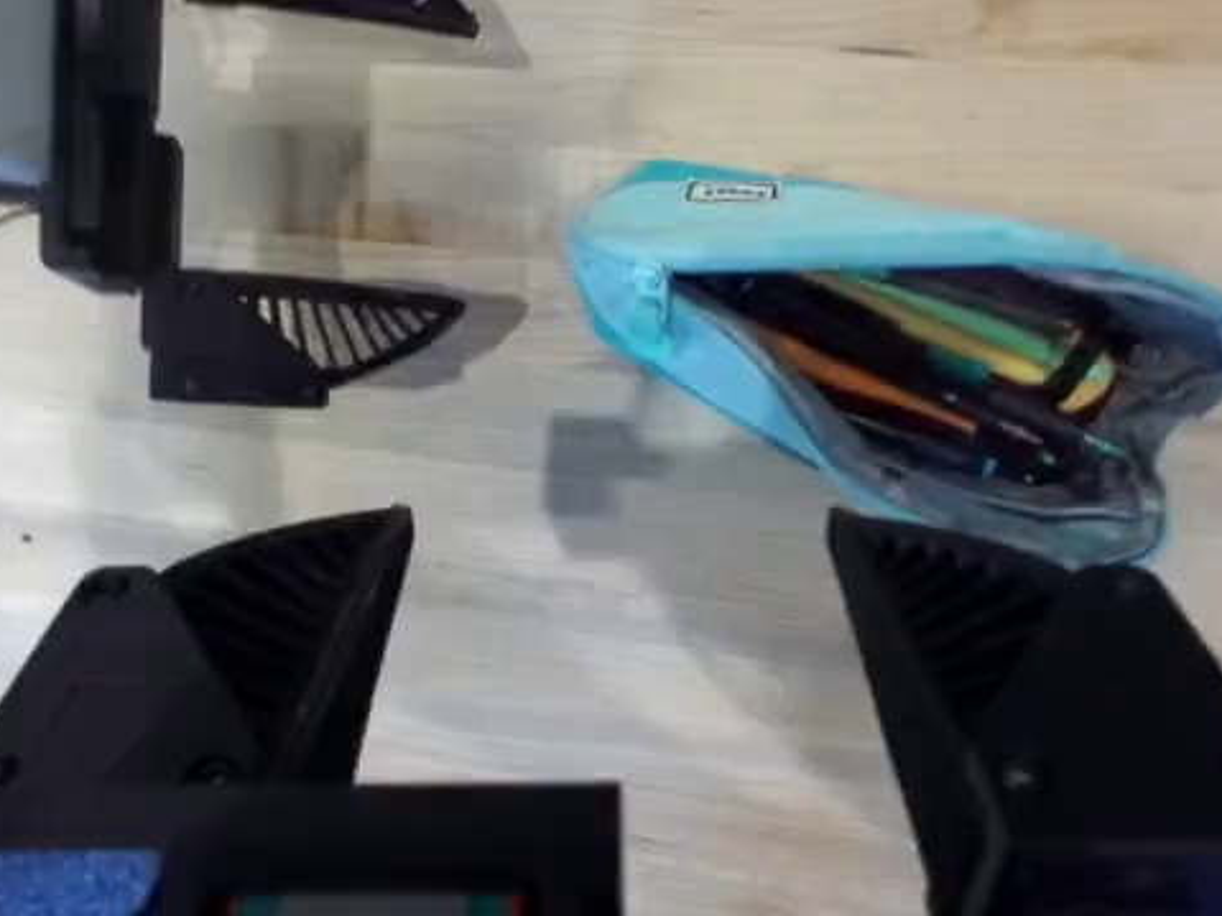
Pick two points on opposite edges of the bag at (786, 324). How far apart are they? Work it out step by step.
Physical span ≈ 22.3 cm
Edge pixels: (572, 268), (1176, 427)
Apparent span = √((1176 - 572)² + (427 - 268)²) = 625 px
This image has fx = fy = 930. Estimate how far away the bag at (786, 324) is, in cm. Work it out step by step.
Distance from the camera = focal length × physical span / apparent span = 930 × 22.3 / 625 = 33.2 cm
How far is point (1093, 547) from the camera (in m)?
0.314
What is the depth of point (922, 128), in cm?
36.4
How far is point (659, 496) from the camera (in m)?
0.395
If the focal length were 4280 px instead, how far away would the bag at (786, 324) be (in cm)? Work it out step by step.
Distance from the camera = focal length × physical span / apparent span = 4280 × 22.3 / 625 = 152.7 cm
